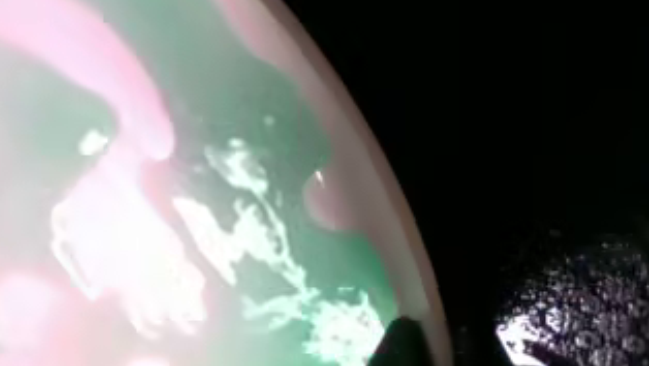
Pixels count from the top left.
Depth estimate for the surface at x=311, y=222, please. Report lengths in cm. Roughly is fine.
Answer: 10 centimetres
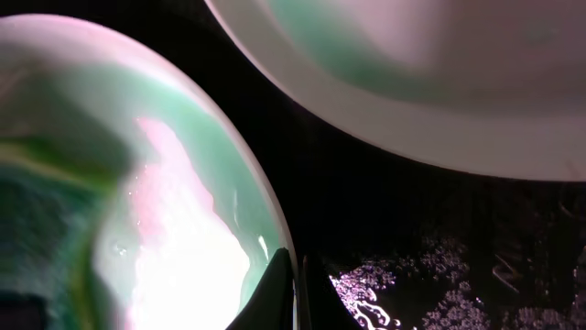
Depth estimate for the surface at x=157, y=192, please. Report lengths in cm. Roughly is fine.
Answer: 12 centimetres
